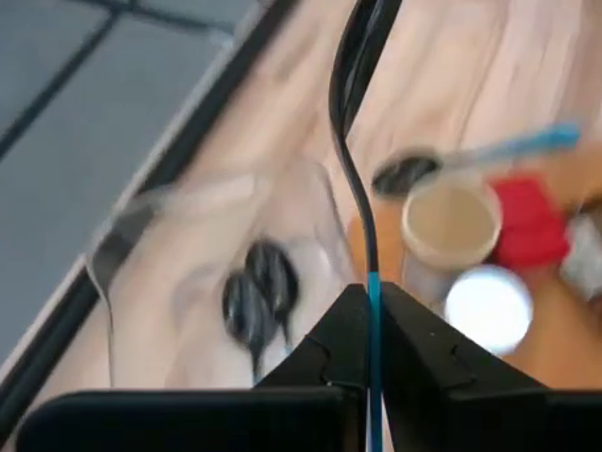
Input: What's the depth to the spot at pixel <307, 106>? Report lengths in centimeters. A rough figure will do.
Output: 45
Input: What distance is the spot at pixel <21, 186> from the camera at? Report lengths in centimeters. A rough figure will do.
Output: 168
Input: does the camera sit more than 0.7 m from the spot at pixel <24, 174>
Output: Yes.
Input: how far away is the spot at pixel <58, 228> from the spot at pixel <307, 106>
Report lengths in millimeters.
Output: 1398
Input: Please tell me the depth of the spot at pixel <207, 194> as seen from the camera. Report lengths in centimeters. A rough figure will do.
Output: 43
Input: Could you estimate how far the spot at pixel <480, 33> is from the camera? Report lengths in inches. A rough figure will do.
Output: 18
